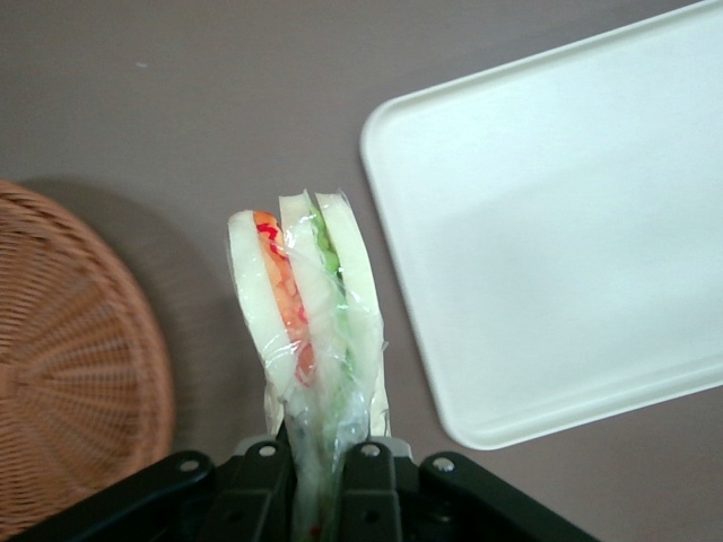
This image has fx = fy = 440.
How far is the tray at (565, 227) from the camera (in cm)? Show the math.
Physical span ≈ 27.1 cm
Opposite edges: (535, 56), (640, 406)
Span in pixels = √((640 - 535)² + (406 - 56)²) = 365 px
Distance from the camera = focal length × physical span / span in pixels = 440 × 27.1 / 365 = 32.7 cm
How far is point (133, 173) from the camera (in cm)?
32.5
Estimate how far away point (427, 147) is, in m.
0.318
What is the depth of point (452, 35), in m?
0.314
